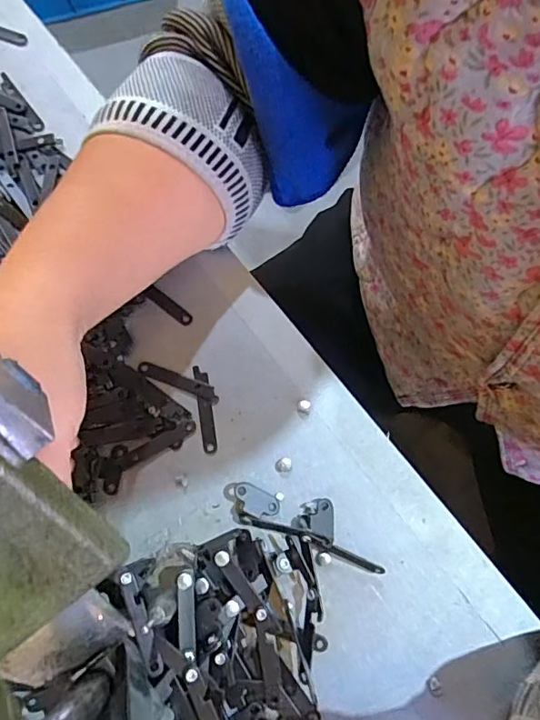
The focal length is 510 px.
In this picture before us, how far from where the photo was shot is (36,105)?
369 mm

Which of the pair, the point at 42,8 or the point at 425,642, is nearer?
the point at 425,642

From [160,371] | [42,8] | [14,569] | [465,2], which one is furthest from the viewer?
[42,8]

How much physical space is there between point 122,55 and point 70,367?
1457mm

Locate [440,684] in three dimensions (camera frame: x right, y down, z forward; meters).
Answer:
(0.095, 0.180, 0.285)

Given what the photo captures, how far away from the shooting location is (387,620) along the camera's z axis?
293 mm

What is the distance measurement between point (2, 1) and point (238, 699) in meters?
0.51

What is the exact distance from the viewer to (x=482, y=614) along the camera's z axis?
292 millimetres

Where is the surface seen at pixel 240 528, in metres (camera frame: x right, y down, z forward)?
(-0.017, 0.099, 0.301)

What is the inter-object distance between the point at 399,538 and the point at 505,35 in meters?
0.25

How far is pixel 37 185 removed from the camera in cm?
35.0

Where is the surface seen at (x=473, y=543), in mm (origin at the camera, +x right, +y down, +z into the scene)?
(119, 108, 302)

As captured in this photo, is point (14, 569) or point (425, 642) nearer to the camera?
point (14, 569)

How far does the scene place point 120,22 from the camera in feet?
4.45

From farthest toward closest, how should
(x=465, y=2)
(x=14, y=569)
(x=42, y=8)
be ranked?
1. (x=42, y=8)
2. (x=465, y=2)
3. (x=14, y=569)

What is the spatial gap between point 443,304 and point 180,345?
16.5 cm

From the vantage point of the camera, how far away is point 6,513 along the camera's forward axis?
0.12m

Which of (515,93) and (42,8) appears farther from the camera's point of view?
(42,8)

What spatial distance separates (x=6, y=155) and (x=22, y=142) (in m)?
0.01

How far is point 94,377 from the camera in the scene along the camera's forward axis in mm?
318

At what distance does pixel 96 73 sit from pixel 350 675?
154.2cm

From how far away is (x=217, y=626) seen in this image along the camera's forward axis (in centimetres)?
27.5

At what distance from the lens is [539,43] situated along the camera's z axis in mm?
181
